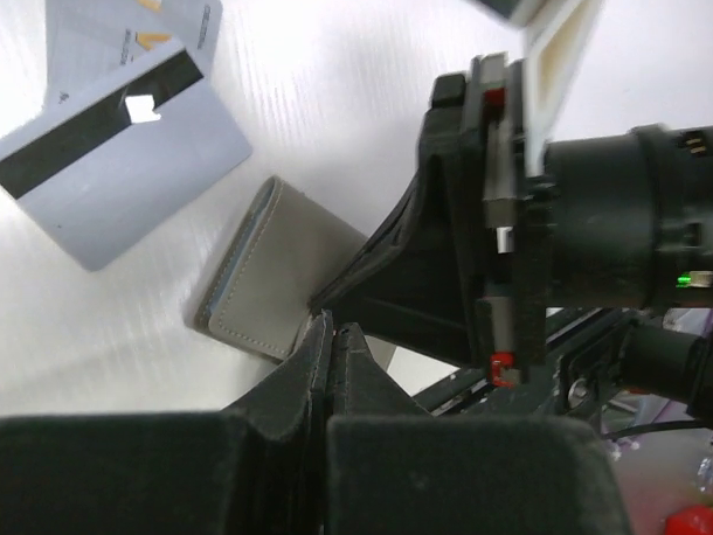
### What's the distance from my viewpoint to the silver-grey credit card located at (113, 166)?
17.8 centimetres

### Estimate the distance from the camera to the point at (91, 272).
17.9 centimetres

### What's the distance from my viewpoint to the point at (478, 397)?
33.0 centimetres

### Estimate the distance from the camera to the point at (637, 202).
12.6 centimetres

